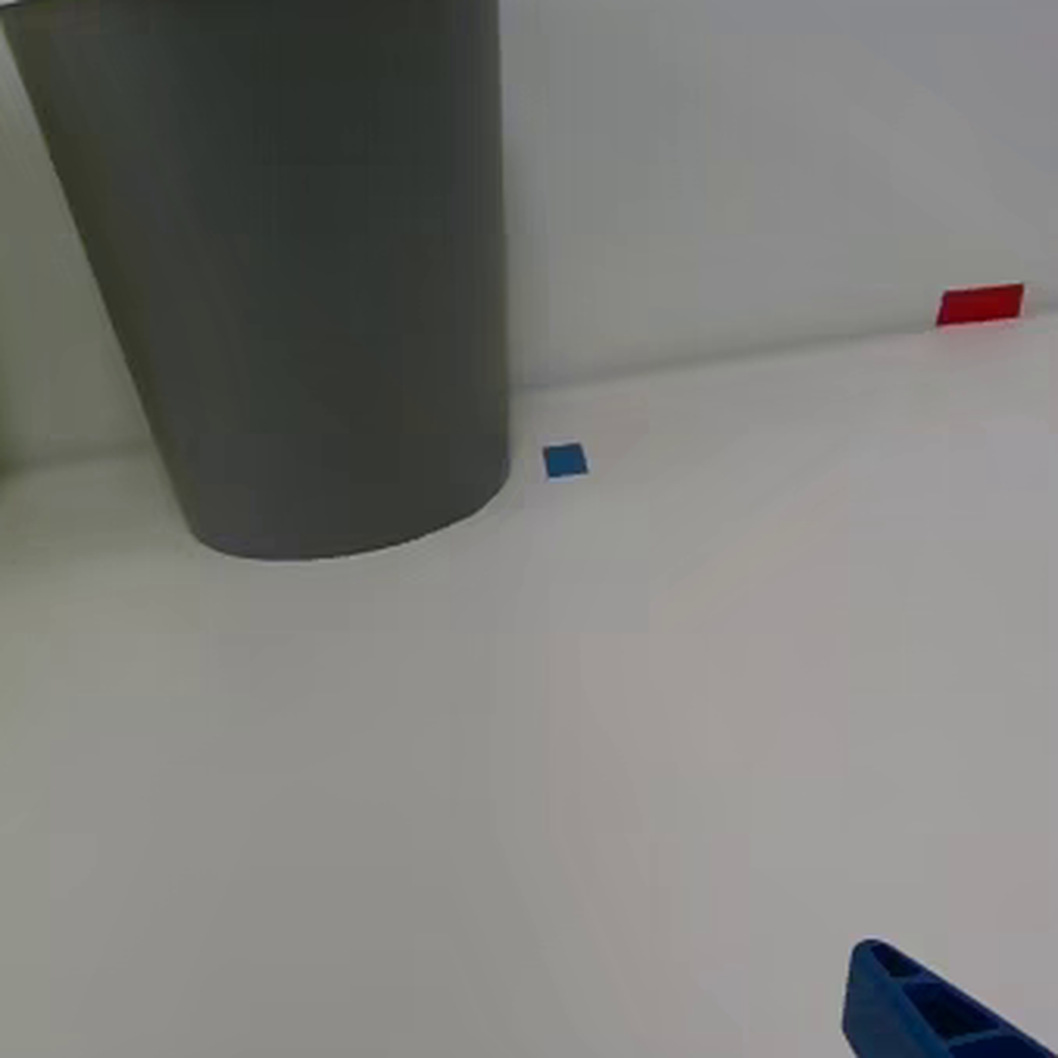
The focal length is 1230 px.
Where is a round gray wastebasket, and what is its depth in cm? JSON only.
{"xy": [291, 220], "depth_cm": 45.0}
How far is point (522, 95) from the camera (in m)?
0.593
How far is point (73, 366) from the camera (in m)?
0.657
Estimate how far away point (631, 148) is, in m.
0.609
